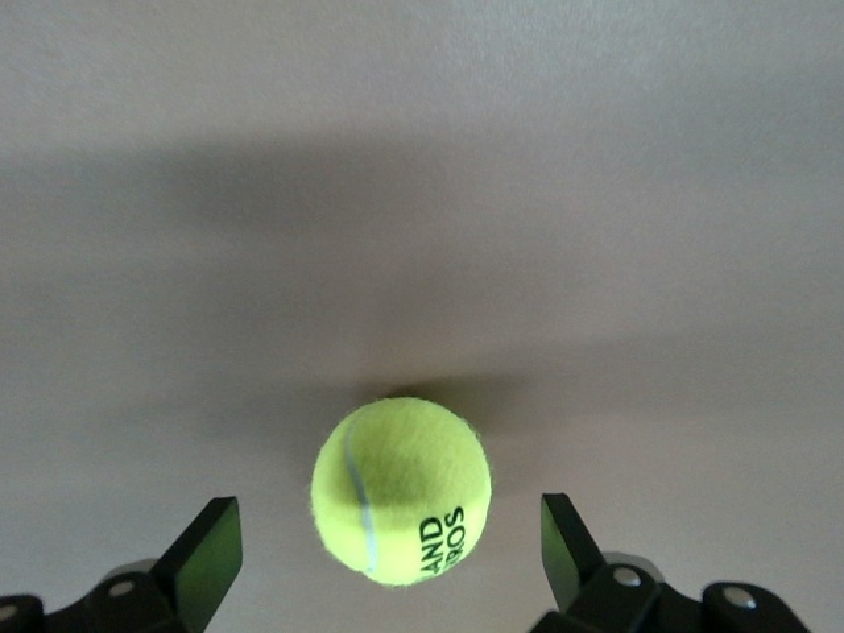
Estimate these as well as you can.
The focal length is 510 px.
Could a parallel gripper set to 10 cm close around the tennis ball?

Yes

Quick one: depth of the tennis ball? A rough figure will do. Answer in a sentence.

The tennis ball sits about 16 cm away.

